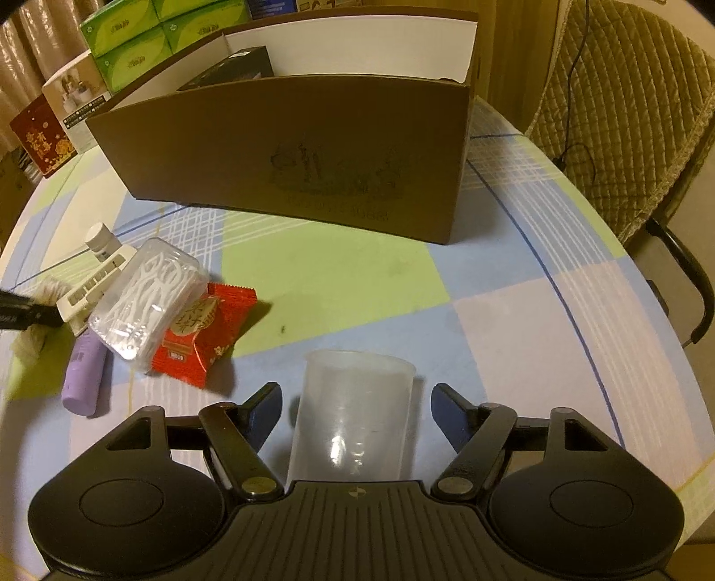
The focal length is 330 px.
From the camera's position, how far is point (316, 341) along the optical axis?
0.640 ft

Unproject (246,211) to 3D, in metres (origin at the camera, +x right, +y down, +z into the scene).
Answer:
(-0.094, -0.083, 0.265)

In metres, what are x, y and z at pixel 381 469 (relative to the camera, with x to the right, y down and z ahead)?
(0.010, 0.064, 0.123)

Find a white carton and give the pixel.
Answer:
(73, 98)

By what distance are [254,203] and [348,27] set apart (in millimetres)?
251

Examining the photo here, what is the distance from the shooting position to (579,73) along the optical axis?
0.47m

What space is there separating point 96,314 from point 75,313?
3.2 centimetres

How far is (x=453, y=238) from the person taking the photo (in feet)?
0.73

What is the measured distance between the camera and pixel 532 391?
16.3cm

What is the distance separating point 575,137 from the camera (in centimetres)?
57.3

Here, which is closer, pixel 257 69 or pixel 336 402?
pixel 336 402

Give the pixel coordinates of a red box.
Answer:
(41, 137)

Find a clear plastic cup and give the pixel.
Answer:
(352, 425)

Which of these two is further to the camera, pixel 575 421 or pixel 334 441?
pixel 334 441

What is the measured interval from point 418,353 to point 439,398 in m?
0.06

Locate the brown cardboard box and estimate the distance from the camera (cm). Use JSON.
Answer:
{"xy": [313, 151], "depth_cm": 18.4}

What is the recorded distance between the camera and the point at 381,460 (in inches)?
4.87

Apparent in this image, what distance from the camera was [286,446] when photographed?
0.16 m

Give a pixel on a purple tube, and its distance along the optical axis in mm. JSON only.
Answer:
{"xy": [82, 376], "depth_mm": 169}

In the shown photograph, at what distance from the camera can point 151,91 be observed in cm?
26.2

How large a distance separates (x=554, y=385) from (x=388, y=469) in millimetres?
109

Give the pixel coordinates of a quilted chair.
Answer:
(626, 112)

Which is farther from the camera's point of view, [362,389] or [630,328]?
[630,328]
